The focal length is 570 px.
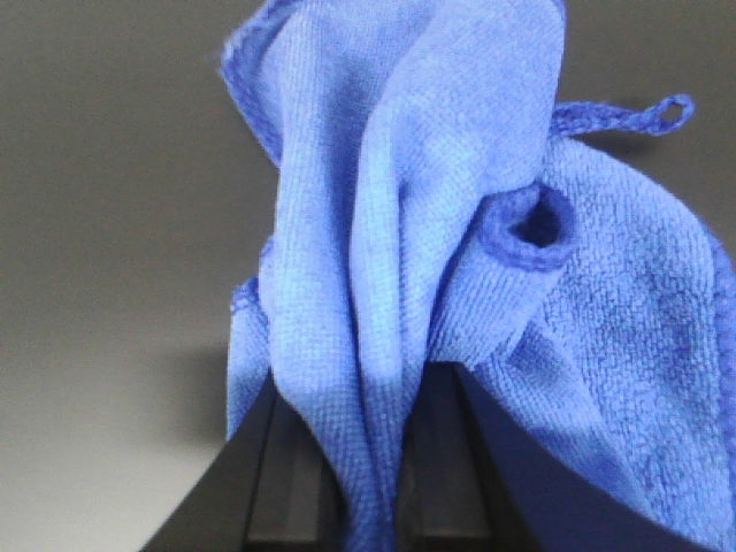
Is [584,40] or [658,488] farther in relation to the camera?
[584,40]

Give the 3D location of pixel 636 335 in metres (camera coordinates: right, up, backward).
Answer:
(0.066, -0.019, -0.140)

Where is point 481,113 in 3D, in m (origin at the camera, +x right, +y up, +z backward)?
(0.023, 0.029, -0.115)

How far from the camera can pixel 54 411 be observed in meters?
0.15

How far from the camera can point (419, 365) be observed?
3.97 inches

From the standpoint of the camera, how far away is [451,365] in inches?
4.21

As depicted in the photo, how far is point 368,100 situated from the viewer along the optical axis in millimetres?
130

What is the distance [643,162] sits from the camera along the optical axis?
0.16m

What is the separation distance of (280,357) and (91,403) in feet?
0.28

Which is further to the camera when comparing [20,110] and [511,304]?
[20,110]

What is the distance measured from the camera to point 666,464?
13.2 centimetres

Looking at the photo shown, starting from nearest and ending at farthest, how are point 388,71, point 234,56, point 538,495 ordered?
point 538,495, point 388,71, point 234,56

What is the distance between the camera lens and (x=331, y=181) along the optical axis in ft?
0.37

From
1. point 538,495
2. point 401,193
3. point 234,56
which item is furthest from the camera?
point 234,56

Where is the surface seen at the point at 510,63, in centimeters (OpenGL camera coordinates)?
(3.0, 4.1, -12.1)

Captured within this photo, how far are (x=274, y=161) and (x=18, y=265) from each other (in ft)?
0.25

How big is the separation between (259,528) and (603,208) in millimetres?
112

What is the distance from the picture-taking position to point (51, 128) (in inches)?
6.41

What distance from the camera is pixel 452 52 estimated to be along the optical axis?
0.12 meters

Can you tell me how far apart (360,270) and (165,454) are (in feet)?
0.28

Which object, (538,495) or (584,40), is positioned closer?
(538,495)

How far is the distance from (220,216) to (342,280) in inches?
2.59
